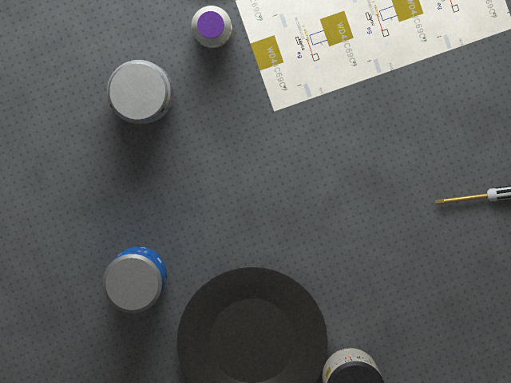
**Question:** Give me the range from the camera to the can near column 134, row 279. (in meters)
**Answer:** The z-distance from the camera to the can near column 134, row 279 is 1.99 m.

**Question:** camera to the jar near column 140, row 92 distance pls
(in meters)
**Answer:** The jar near column 140, row 92 appears at a camera distance of 1.99 m.

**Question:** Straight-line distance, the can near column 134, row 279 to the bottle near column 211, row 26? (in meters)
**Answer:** In the real scene, the can near column 134, row 279 and the bottle near column 211, row 26 are separated by 0.29 m, point to point.

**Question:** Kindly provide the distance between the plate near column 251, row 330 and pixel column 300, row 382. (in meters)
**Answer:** The distance of the plate near column 251, row 330 from pixel column 300, row 382 is about 0.08 m.

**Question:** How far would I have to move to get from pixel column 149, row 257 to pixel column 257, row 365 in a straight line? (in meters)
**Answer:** Between pixel column 149, row 257 and pixel column 257, row 365, the distance is 0.20 m.

